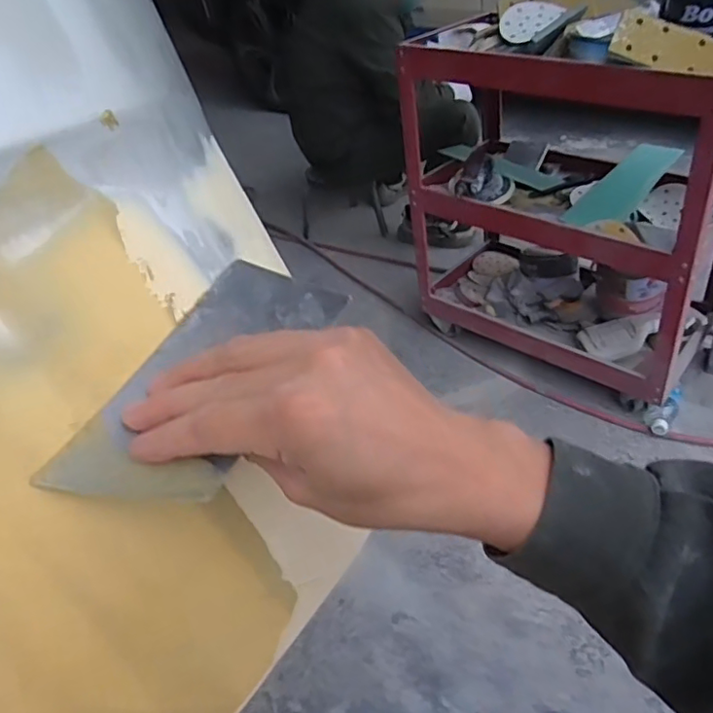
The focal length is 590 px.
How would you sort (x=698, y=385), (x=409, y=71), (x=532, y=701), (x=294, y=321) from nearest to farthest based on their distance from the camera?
(x=294, y=321)
(x=532, y=701)
(x=409, y=71)
(x=698, y=385)

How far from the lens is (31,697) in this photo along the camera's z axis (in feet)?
0.85

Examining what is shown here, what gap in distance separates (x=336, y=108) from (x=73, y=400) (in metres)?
1.78

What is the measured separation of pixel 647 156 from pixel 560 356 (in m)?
0.49

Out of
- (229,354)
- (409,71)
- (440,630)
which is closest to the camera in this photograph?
(229,354)

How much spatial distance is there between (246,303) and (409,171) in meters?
1.10

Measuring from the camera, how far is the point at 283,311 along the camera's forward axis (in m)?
0.31

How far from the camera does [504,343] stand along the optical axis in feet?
4.75

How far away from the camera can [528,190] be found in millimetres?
1293

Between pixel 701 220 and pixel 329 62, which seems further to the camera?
pixel 329 62

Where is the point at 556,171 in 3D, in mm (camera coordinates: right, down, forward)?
(488, -450, 1362)

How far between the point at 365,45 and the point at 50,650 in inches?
63.14

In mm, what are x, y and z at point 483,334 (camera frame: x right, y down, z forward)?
(331, -61, 1479)

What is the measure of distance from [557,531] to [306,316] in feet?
0.52

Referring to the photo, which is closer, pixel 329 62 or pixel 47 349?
pixel 47 349

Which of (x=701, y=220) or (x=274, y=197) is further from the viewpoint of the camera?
(x=274, y=197)

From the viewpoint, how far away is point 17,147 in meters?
0.27

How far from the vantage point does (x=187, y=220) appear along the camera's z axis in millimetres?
324

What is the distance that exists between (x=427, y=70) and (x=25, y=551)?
1.14 meters

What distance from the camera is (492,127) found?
144.9cm

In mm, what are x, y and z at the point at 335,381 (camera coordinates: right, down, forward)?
(-7, 9, 232)

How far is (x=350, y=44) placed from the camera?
1544 millimetres

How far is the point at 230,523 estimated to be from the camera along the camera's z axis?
0.32 m
